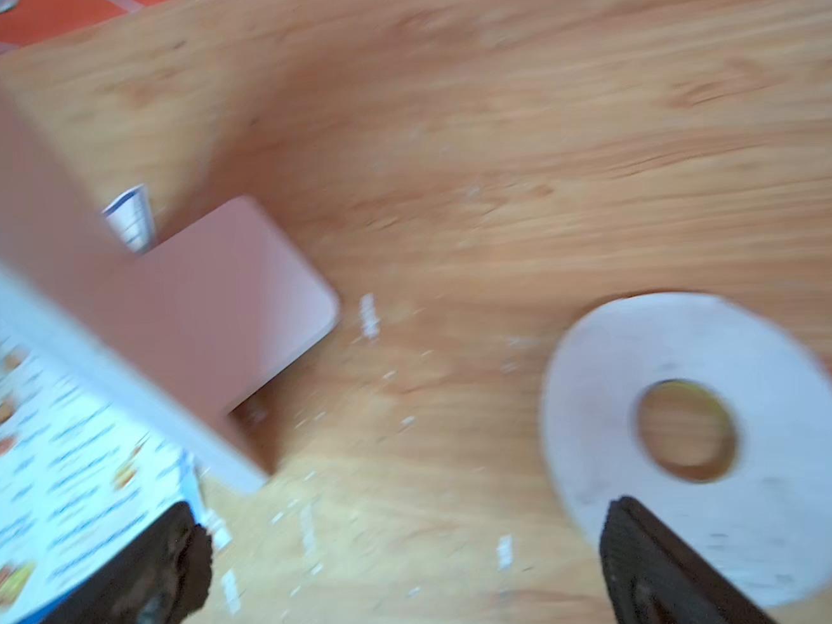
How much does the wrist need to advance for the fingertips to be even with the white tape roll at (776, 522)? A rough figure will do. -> Around 5 cm.
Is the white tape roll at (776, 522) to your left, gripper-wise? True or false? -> False.
